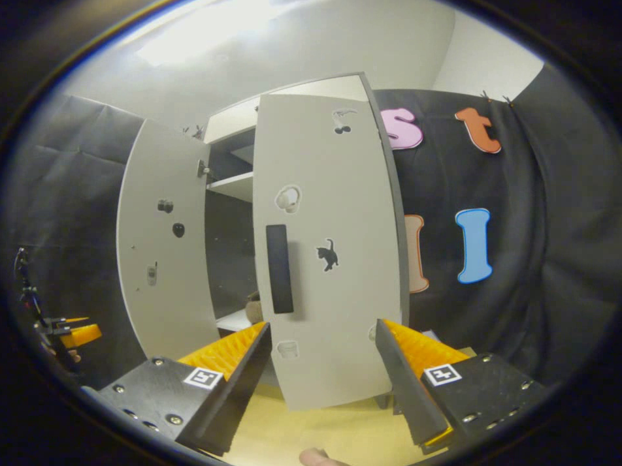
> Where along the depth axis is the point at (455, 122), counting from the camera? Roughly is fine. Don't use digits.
Sixty-one centimetres.
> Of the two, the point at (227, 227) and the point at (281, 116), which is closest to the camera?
The point at (281, 116).
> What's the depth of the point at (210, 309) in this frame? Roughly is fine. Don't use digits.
Fifty centimetres.
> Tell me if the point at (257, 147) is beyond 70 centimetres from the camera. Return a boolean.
False
